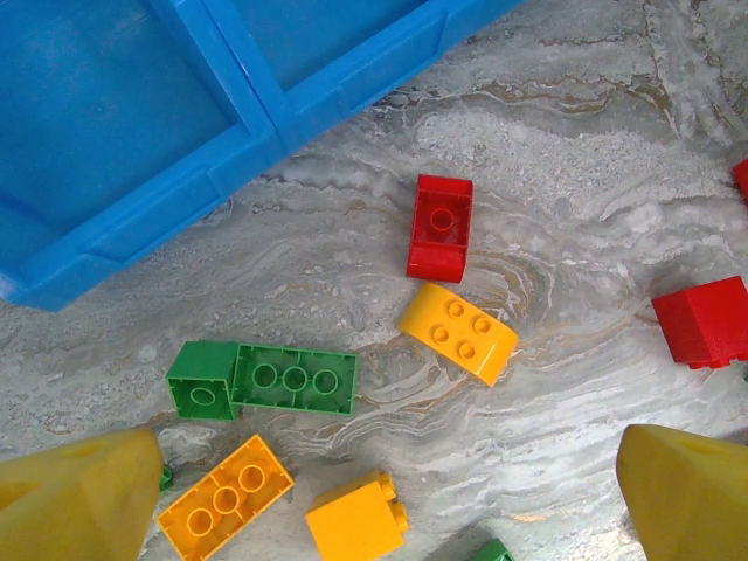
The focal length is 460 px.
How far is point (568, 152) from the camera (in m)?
0.288
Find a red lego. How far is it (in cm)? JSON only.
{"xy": [441, 226], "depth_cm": 26.2}
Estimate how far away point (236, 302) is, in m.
0.270
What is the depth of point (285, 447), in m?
0.252
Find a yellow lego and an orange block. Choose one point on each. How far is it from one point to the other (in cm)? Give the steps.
Yellow lego: pixel (458, 334), depth ≈ 24.5 cm
Orange block: pixel (357, 520), depth ≈ 21.5 cm
Gap in the image plane ≈ 10.0 cm
Depth gap = 24.5 - 21.5 = 3.0 cm
Straight-line distance = sqrt(gap in the image plane^2 + depth gap^2) = sqrt(10.0^2 + 3.0^2) = 10.4 cm
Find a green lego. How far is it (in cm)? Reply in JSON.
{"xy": [292, 378], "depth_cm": 24.5}
